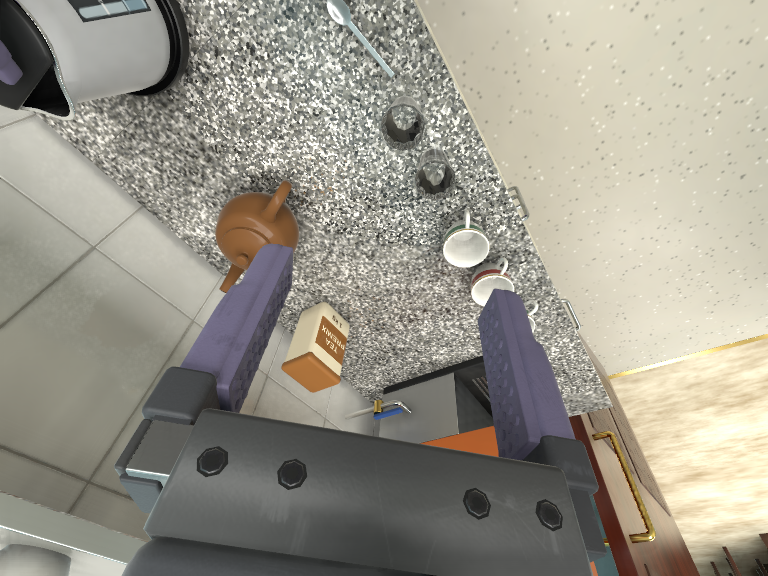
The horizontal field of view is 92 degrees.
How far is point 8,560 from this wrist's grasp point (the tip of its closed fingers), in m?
0.387

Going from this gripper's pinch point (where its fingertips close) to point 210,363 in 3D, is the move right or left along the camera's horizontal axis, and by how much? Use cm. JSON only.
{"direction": "left", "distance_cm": 4.2}

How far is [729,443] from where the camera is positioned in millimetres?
2704

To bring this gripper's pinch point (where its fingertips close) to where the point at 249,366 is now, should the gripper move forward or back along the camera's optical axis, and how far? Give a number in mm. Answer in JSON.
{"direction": "back", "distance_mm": 37}

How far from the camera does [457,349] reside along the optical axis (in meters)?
0.918

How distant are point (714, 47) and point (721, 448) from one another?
2.910m

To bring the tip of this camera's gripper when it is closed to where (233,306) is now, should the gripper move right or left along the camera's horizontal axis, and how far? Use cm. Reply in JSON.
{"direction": "left", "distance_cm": 4.2}

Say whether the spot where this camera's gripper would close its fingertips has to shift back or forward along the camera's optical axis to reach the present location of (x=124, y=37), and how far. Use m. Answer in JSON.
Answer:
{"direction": "forward", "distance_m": 0.301}

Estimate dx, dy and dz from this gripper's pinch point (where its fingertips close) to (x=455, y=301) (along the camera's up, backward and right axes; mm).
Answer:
(-31, -684, 156)

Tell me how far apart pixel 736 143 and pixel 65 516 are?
203.8 cm

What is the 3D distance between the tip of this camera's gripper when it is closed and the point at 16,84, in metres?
0.488

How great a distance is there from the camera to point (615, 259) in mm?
1746

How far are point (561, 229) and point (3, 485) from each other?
1.821m

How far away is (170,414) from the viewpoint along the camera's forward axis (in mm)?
72

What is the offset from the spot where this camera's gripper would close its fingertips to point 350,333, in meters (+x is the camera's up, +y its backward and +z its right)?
(-0.113, -0.779, -0.085)

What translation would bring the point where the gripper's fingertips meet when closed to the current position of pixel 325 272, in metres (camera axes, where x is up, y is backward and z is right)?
(0.032, -0.658, -0.127)

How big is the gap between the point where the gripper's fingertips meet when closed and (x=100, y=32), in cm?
49.8

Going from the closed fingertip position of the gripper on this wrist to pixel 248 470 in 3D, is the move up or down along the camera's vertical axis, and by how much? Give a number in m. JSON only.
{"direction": "down", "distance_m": 0.030}

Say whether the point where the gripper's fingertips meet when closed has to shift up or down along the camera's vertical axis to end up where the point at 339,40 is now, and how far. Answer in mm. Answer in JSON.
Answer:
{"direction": "up", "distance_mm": 344}

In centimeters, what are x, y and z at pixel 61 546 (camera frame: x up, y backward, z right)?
(-20.2, -28.8, -25.2)
